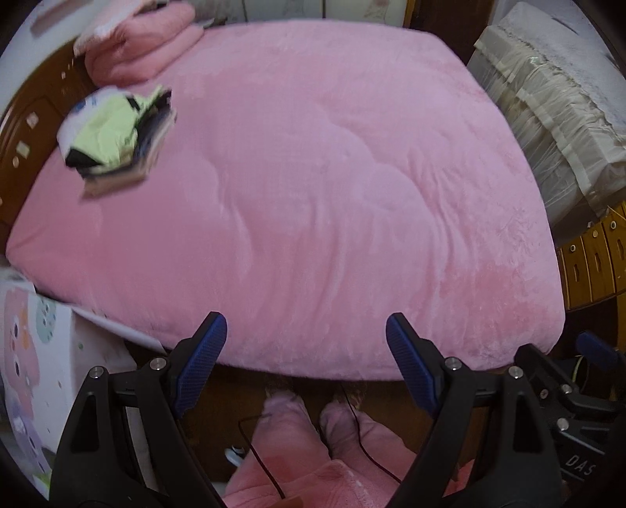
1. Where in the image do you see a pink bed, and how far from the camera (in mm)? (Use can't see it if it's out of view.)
[313, 187], 532 mm
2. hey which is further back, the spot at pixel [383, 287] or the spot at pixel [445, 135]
the spot at pixel [445, 135]
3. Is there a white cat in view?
no
